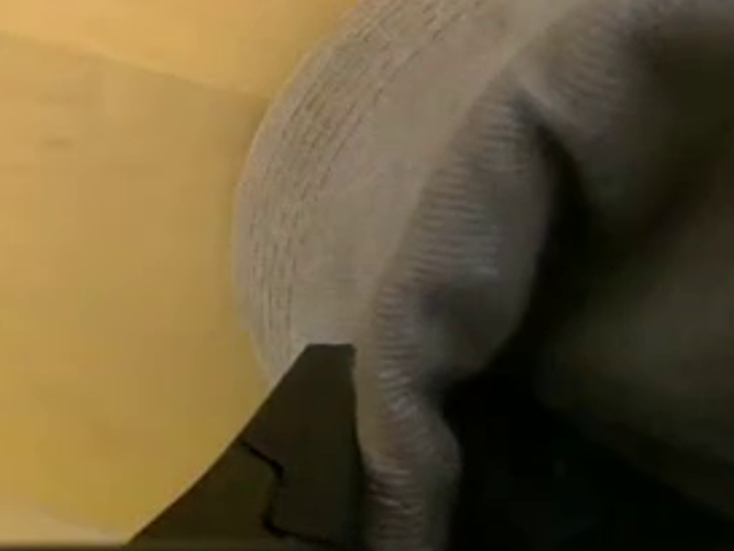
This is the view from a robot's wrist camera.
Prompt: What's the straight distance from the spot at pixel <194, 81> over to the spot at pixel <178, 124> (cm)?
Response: 0.8 centimeters

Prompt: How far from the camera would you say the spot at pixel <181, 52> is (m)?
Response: 0.151 meters

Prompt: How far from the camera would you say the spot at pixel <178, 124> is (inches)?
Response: 6.1 inches

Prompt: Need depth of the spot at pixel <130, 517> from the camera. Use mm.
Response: 176 millimeters

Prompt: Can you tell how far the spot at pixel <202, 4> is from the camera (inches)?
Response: 5.9 inches

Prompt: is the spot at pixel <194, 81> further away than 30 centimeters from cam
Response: no

